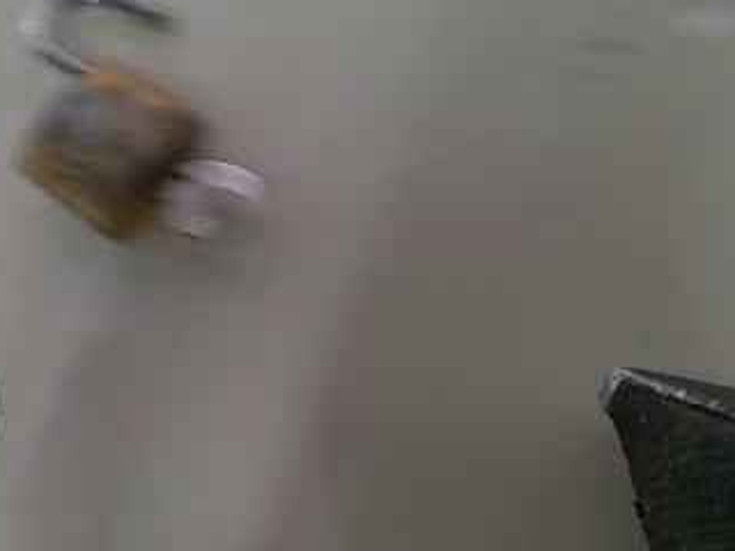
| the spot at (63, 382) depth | 12 cm |
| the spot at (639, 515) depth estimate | 10 cm |
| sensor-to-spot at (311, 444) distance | 11 cm |
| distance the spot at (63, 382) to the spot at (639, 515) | 7 cm |
